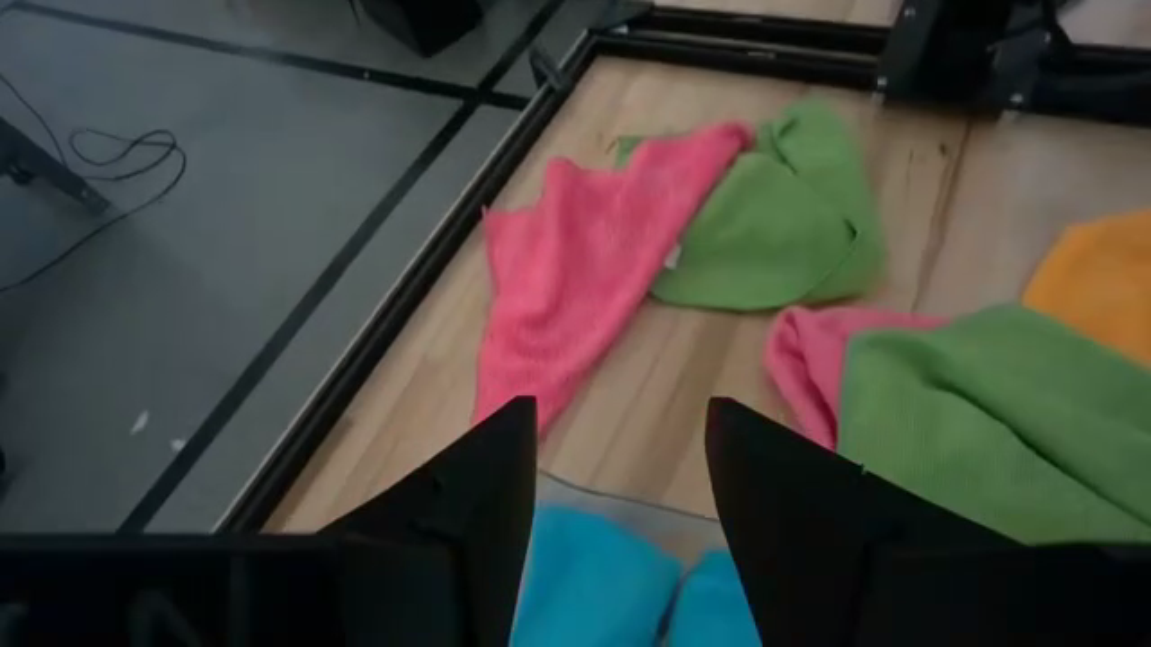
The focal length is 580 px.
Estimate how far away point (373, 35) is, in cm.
250.7
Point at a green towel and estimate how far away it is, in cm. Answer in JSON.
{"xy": [781, 243], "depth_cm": 47.0}
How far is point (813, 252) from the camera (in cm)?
45.5
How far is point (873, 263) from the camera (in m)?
0.45
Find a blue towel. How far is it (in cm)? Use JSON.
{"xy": [601, 581], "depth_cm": 33.2}
